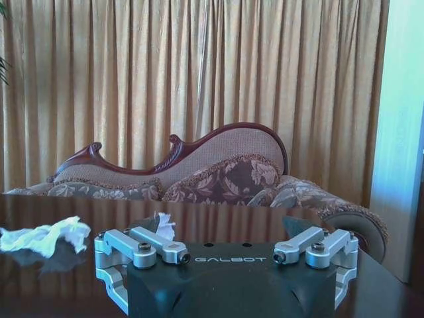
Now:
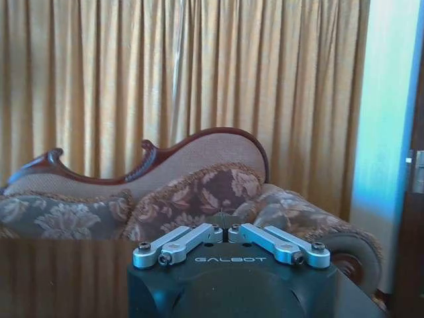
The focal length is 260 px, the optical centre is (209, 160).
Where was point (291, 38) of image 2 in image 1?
[311, 36]
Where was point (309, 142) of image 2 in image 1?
[329, 137]
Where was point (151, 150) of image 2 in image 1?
[178, 143]
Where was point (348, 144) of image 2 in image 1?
[369, 138]
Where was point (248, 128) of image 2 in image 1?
[269, 124]
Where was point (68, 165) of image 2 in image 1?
[105, 157]
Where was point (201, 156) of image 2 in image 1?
[223, 149]
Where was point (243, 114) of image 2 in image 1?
[264, 110]
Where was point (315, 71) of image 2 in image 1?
[335, 68]
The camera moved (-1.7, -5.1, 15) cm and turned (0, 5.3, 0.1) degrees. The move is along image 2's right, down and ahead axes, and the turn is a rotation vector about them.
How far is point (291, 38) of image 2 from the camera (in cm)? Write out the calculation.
Same point in image 1: (311, 36)
Lens distortion: small
With the camera's turn undone = (311, 36) rotated by (0, -5.3, -0.1) degrees = (284, 40)
Parallax in x = 284 - 291 = -7 px, too small to triangulate
Depth ≈ 221.0 cm
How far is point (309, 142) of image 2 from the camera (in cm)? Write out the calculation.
Same point in image 1: (329, 137)
Lens distortion: small
With the camera's turn undone = (329, 137) rotated by (0, -5.3, -0.1) degrees = (301, 138)
Parallax in x = 301 - 309 = -8 px, too small to triangulate
Depth ≈ 227.0 cm
